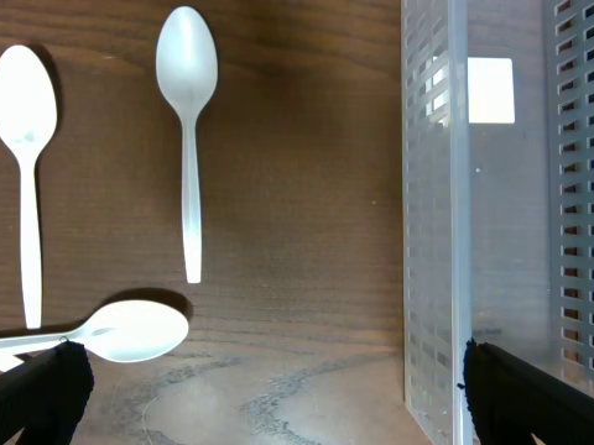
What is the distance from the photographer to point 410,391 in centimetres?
26.1

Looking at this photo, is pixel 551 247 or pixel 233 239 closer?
pixel 233 239

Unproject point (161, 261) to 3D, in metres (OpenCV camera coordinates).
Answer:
(-0.085, 0.024, 0.247)

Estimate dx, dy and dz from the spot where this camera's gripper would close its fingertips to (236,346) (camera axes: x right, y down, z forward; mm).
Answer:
(-32, 45, 157)

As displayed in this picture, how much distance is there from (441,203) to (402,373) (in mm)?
125

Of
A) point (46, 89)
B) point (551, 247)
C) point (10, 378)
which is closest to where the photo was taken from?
point (10, 378)

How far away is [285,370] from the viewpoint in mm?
257

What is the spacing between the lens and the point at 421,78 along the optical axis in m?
0.242

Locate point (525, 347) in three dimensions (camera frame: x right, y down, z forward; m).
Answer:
(0.155, 0.085, 0.281)

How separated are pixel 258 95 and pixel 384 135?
0.087m

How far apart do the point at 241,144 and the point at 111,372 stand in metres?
0.164

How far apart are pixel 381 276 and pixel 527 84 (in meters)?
0.169

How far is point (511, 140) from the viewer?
28.4 cm

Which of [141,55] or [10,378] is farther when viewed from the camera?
[141,55]

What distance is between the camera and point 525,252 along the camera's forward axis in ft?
0.929

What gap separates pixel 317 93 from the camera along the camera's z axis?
0.870 ft

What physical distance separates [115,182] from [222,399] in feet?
0.499

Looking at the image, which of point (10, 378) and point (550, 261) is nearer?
point (10, 378)

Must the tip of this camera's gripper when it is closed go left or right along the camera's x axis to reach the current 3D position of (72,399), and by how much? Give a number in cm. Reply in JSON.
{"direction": "left", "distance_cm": 4.3}

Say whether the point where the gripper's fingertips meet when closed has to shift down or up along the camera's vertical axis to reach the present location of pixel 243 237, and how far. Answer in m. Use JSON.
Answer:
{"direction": "up", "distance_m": 0.024}

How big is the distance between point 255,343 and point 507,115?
230mm

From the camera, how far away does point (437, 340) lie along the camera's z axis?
214 millimetres

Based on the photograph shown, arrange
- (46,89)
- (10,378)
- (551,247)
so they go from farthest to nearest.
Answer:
(551,247), (46,89), (10,378)

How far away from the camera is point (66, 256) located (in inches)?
9.37

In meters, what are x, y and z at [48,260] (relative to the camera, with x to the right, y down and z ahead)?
(-0.152, 0.023, 0.236)

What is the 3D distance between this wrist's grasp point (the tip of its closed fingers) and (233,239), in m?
0.164

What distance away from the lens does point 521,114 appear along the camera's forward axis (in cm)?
28.5
